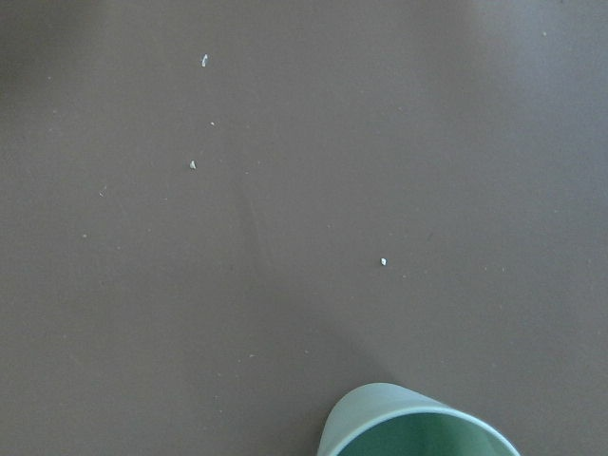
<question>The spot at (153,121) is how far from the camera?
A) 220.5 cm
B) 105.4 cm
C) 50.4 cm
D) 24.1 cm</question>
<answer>D</answer>
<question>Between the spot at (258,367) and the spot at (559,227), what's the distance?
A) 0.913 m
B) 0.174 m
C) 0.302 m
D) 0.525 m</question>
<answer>B</answer>
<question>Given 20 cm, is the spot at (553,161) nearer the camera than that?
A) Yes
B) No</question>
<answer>B</answer>
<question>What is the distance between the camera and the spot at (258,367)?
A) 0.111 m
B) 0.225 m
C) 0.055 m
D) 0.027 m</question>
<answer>B</answer>
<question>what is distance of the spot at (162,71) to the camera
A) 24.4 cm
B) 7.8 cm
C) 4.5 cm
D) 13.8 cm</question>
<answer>A</answer>
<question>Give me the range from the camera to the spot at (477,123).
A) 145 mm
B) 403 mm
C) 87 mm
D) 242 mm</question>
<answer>D</answer>
